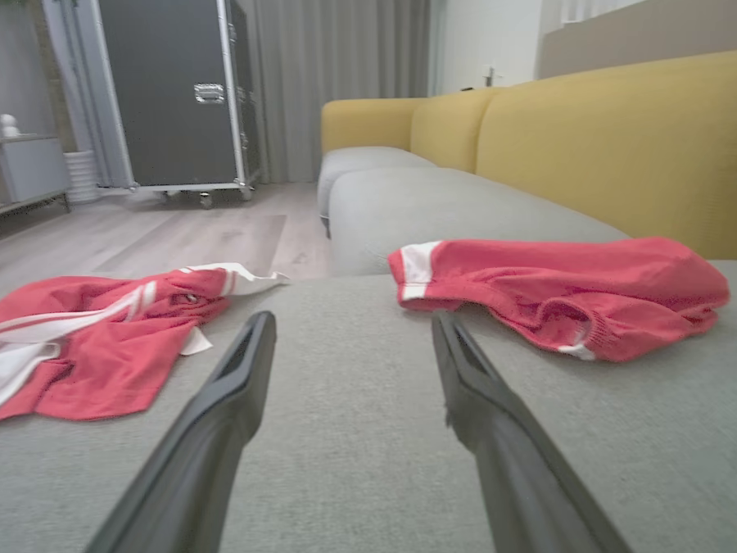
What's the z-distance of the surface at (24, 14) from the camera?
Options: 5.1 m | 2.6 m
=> 2.6 m
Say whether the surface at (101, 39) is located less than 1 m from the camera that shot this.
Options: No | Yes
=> No
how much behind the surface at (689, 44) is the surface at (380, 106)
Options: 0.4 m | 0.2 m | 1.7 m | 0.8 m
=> 1.7 m
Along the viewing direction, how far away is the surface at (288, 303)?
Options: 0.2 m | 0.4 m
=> 0.4 m
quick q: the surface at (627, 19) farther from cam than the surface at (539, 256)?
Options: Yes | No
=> Yes
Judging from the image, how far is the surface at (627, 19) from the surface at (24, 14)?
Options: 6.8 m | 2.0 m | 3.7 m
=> 3.7 m
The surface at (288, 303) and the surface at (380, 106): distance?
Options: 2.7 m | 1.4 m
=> 2.7 m
